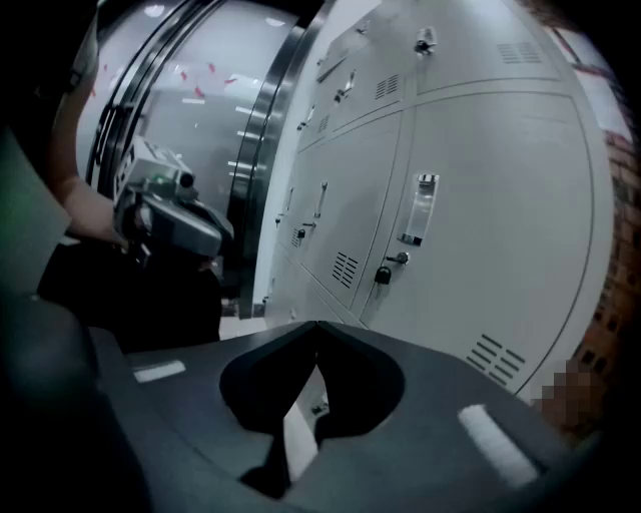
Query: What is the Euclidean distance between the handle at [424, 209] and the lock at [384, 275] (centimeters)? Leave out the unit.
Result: 12.2
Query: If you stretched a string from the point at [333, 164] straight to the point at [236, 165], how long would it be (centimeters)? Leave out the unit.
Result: 61.7
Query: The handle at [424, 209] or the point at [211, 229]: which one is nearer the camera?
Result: point at [211, 229]
